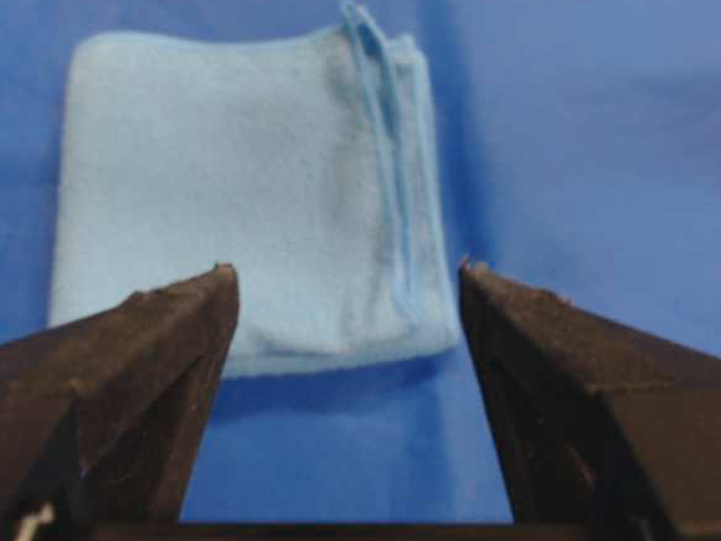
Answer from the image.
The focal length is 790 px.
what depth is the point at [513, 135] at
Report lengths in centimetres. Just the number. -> 34
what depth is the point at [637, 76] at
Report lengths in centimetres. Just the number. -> 35
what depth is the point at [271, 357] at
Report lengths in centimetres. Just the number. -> 28
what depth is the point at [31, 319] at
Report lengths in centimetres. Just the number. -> 31
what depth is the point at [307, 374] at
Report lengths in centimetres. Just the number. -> 30
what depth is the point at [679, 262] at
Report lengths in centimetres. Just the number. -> 32
